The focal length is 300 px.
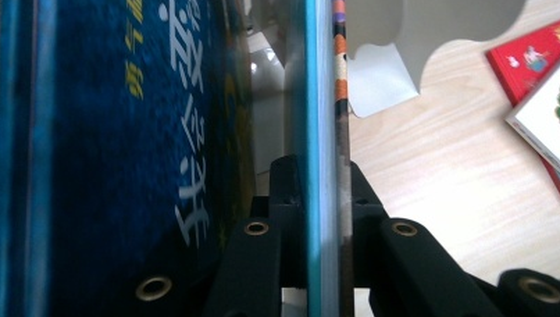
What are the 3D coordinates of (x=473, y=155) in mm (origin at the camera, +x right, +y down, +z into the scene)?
(230, -4, 353)

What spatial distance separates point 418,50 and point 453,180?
0.154 m

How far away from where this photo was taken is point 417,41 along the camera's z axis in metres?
0.325

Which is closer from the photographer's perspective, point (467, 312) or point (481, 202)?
point (467, 312)

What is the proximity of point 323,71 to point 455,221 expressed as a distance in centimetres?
33.8

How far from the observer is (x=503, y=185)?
350 millimetres

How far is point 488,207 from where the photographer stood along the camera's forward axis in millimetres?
345

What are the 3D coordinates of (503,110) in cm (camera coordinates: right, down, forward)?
(27.6, -5.9, 36.5)

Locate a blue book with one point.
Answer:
(129, 132)

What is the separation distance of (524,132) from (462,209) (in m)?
0.115

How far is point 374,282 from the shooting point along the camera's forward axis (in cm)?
7.3

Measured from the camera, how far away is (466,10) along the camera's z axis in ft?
0.830

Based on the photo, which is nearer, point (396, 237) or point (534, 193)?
point (396, 237)

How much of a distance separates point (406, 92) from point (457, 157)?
0.098 meters

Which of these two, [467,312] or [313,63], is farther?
[313,63]

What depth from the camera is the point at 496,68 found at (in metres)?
0.366

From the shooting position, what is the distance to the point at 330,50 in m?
0.078

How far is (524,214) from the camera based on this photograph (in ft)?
1.136
